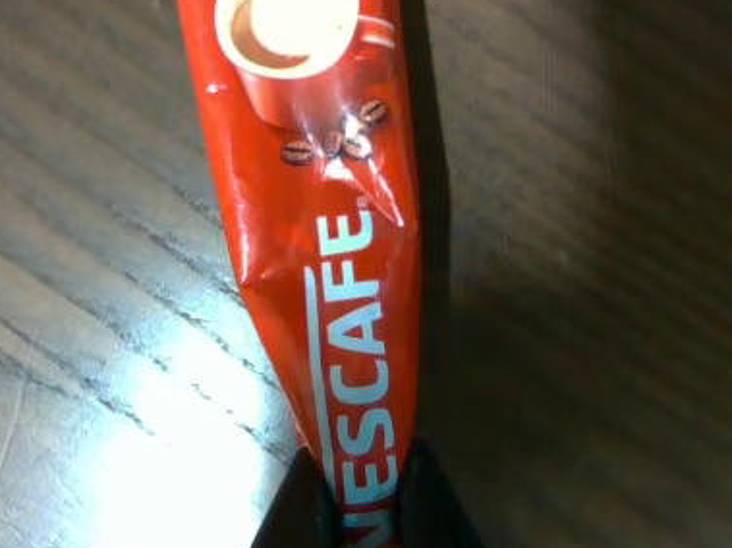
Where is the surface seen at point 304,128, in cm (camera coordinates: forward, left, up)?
(7.9, 0.8, 1.8)

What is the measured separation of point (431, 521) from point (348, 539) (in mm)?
15

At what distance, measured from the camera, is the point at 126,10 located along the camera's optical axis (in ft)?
0.304

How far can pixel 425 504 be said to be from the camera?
73 mm

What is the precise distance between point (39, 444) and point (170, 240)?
42mm

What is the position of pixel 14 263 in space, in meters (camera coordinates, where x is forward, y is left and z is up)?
(0.099, 0.057, 0.002)

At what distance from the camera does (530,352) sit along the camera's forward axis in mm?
95

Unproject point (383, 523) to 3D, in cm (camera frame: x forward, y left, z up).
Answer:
(8.0, -0.2, -3.2)

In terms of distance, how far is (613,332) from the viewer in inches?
3.69

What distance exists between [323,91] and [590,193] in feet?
0.136

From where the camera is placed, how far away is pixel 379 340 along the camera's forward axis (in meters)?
0.080

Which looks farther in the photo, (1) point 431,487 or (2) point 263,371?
(2) point 263,371

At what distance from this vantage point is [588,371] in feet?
0.310

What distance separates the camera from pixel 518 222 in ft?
0.304

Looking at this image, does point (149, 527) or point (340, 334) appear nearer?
point (340, 334)

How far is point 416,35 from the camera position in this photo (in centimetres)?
9.0

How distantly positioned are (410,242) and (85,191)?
53mm

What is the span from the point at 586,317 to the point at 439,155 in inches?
1.28

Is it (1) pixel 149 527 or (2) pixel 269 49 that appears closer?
(2) pixel 269 49

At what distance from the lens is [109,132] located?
0.095 metres
